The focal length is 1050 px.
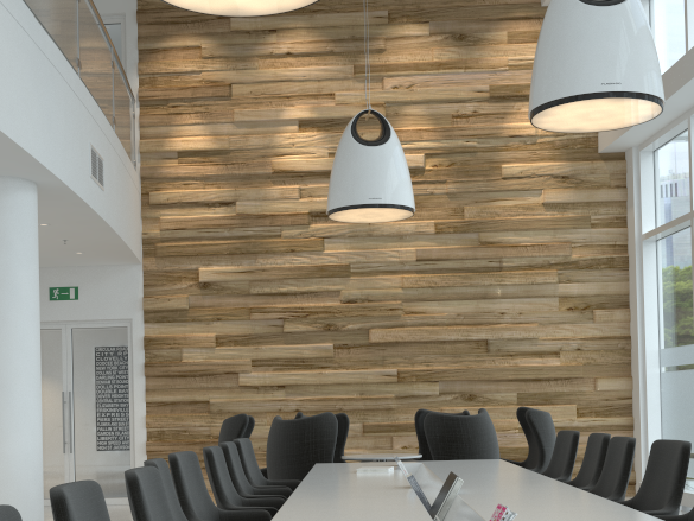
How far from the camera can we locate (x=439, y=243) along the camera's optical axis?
13425 mm

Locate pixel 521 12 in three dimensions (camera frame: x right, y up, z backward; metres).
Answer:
(2.18, 3.08, -13.73)

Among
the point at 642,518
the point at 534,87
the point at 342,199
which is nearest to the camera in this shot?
the point at 642,518

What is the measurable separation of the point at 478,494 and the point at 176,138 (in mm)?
9454

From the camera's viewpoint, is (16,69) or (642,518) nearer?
(642,518)

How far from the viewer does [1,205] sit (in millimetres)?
8429

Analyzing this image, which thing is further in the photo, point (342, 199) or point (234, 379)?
point (234, 379)

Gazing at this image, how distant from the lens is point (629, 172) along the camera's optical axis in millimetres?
13306

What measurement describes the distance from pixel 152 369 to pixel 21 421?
200 inches

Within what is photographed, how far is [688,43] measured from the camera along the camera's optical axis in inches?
461

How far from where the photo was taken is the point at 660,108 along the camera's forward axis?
7.08 meters

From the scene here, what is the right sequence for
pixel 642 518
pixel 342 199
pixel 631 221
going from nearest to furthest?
pixel 642 518, pixel 342 199, pixel 631 221

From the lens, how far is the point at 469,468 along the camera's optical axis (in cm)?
733

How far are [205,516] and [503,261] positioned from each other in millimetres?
8295

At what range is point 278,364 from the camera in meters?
13.3

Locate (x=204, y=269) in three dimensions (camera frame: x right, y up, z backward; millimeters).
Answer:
(-1818, -125, -13486)

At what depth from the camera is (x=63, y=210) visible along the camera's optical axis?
996 centimetres

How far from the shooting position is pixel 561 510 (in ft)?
14.1

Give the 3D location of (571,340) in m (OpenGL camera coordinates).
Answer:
(2.80, -0.99, -13.15)

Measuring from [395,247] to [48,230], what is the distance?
4454mm

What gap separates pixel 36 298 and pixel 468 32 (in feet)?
24.0

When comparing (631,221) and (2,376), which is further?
(631,221)

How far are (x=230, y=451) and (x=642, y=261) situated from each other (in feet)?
24.3
